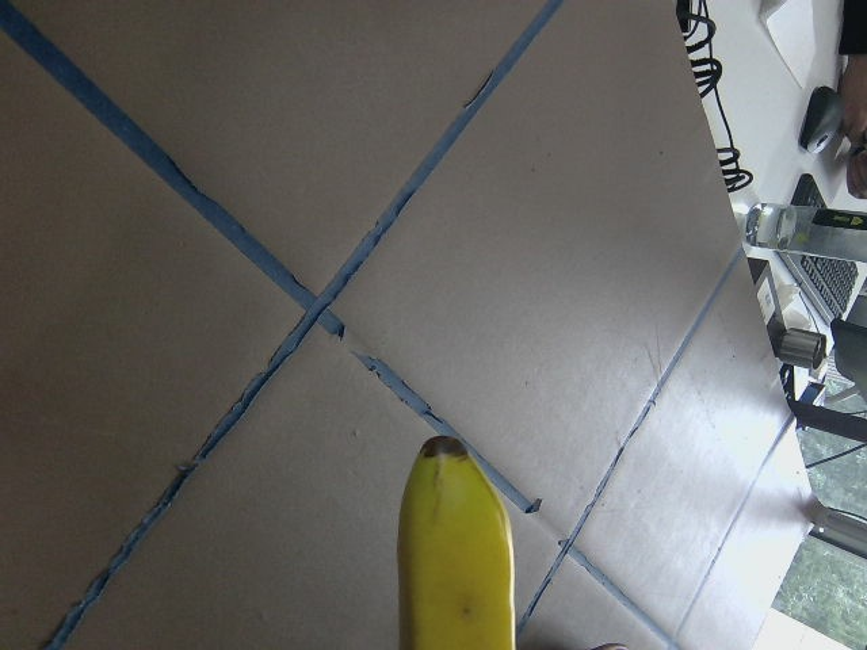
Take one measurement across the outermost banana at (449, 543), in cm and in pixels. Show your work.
Physical span ≈ 3.2 cm
Edges: (399, 544), (512, 542)
Apparent span = √((512 - 399)² + (544 - 542)²) = 113 px
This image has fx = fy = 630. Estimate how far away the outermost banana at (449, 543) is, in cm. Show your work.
Distance = focal length · physical span / apparent span = 630 · 3.2 / 113 = 17.8 cm
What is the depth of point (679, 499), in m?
0.775
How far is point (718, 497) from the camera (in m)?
0.867
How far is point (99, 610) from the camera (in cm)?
31.6
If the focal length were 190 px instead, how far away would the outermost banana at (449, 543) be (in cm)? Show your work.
Distance = focal length · physical span / apparent span = 190 · 3.2 / 113 = 5.4 cm
